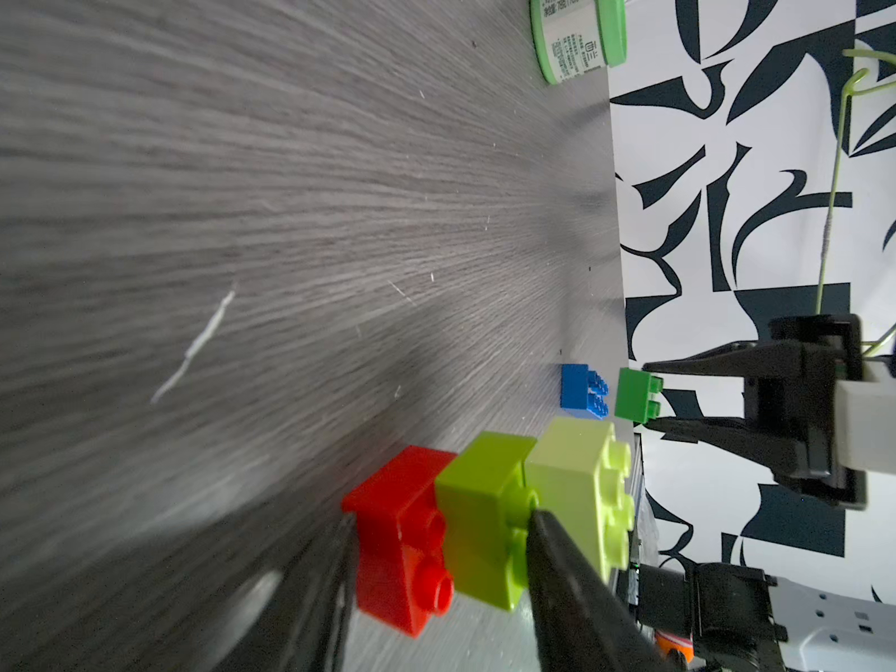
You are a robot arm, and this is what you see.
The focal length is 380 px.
In this wrist-cam shot, is the square green brick at column 488, row 505 right of the fingers? True or false?
=> True
Is moving up or moving down in the wrist cam view what aims the gripper at the square green brick at column 488, row 505?
=> Up
